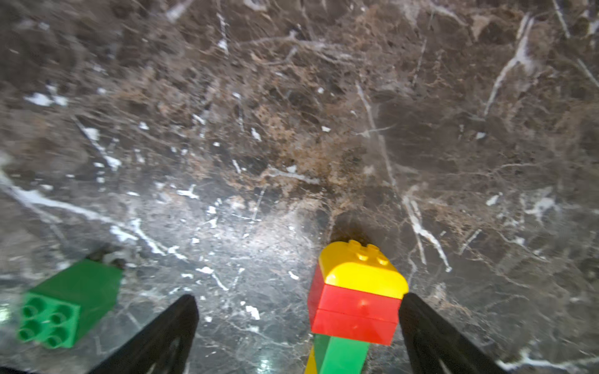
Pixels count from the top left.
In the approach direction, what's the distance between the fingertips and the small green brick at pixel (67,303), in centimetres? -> 2.4 cm
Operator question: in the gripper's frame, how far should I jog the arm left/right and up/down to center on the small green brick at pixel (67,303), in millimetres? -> 147 mm to the left / 33 mm down
